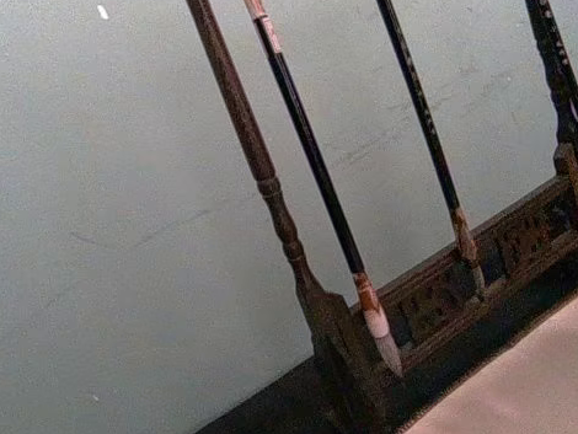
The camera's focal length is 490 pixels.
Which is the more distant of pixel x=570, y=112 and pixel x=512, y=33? Pixel x=512, y=33.
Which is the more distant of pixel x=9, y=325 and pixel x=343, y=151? Pixel x=343, y=151.
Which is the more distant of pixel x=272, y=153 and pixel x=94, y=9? Pixel x=272, y=153.
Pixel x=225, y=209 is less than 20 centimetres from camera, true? No.
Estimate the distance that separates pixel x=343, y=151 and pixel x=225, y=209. 12 centimetres.
